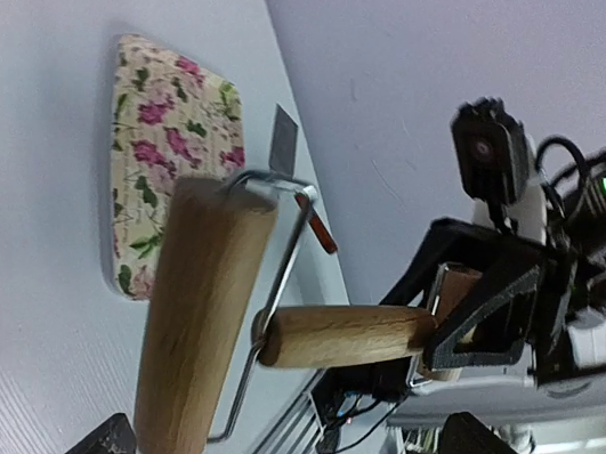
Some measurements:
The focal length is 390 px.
With pixel x increasing to the right, is the floral tray at (176, 113)'s x-coordinate minus the image centre's x positive or negative?
Options: positive | negative
=> negative
Sweeping your gaze from the left side of the picture, which of the wooden roller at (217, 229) or the handle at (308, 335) would you notice earlier?
Options: the handle | the wooden roller
=> the wooden roller
A curtain drawn sideways across the camera's view hides the handle sooner than the wooden roller. Was it drawn from the right or left?
Options: right | left
=> right
The floral tray at (176, 113) would end up on which side, left or right, if the picture were turned through 360°?
Options: right | left
=> left
